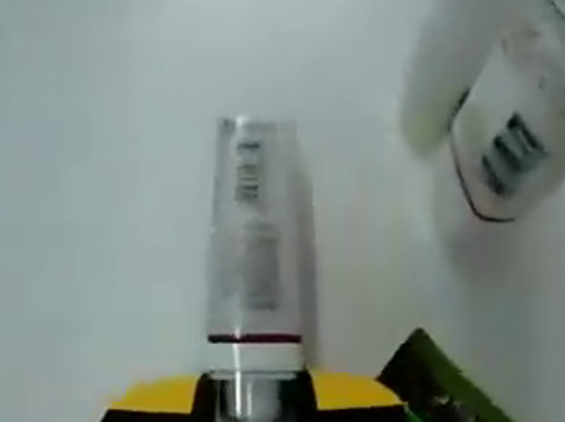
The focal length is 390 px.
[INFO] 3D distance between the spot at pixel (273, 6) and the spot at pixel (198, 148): 11.6 cm
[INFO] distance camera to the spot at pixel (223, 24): 20.7 cm
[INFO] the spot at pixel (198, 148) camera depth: 16.8 cm
